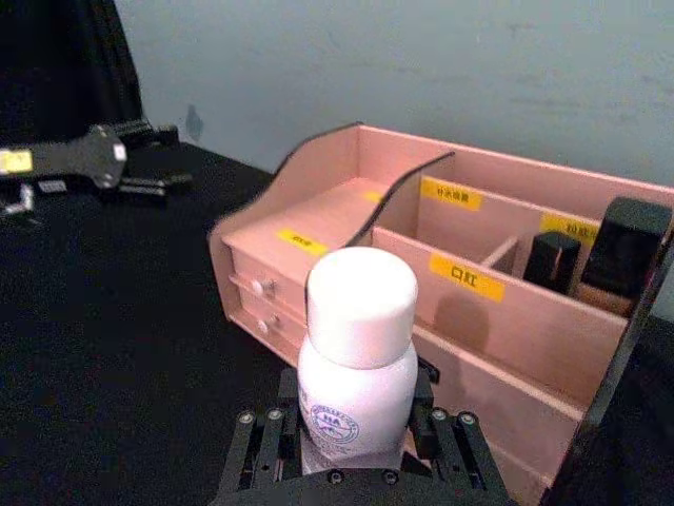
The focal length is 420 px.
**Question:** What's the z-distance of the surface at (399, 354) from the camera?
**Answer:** approximately 128 millimeters

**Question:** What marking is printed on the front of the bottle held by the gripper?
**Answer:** a round blue logo

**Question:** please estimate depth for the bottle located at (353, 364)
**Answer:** approximately 123 millimeters

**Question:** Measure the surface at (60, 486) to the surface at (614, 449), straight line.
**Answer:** approximately 338 millimeters

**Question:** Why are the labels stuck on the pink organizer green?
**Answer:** The labels on the organizer are yellow, not green.

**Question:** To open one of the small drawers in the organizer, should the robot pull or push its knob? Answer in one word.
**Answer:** Pull

